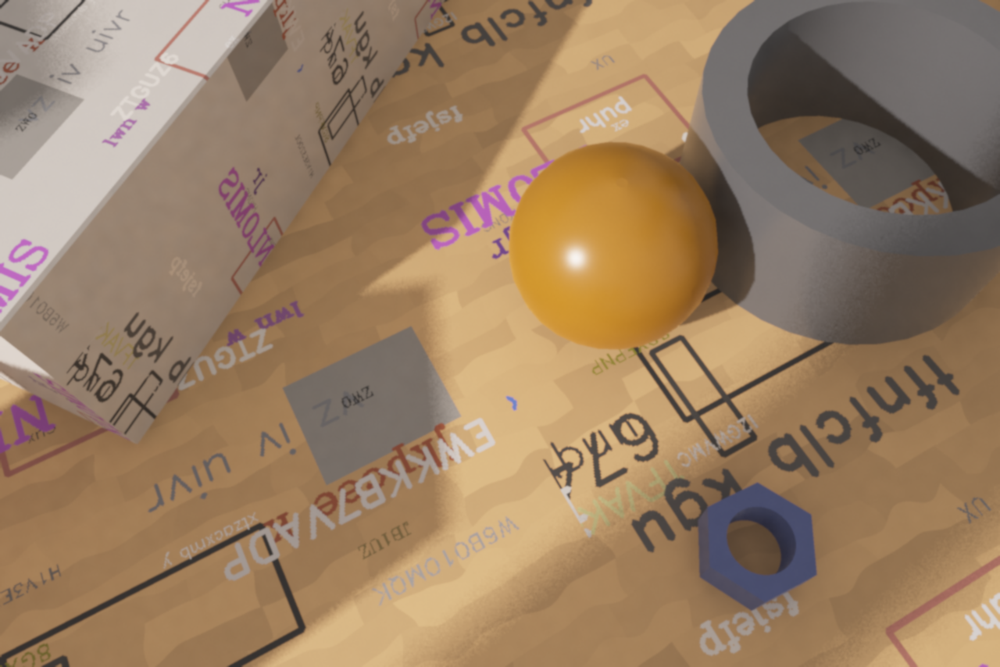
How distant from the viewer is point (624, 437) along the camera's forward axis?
0.228 metres

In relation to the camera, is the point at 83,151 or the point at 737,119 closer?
the point at 83,151

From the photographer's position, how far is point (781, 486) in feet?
0.723

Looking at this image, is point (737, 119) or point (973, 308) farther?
point (973, 308)

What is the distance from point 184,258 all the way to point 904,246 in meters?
0.185

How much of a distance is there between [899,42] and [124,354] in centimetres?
24.1

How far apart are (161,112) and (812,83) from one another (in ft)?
0.653

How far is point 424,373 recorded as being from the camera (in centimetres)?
23.9

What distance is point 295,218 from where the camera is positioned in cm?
26.7

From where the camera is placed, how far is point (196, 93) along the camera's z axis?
20.0 centimetres

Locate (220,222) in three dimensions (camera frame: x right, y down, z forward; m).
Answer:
(-0.079, -0.031, 0.229)

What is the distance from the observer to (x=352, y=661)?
20.3cm

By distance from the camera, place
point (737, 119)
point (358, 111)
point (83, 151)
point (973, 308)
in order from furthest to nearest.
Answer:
point (358, 111) > point (973, 308) > point (737, 119) > point (83, 151)

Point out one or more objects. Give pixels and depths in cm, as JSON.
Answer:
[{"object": "nut", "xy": [784, 531], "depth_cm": 20.6}, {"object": "ball", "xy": [613, 245], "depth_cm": 19.6}]

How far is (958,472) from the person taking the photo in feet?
0.723

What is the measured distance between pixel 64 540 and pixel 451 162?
0.163 m

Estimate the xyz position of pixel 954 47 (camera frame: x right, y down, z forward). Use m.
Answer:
(0.133, -0.084, 0.237)

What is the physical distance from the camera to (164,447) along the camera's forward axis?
231 mm
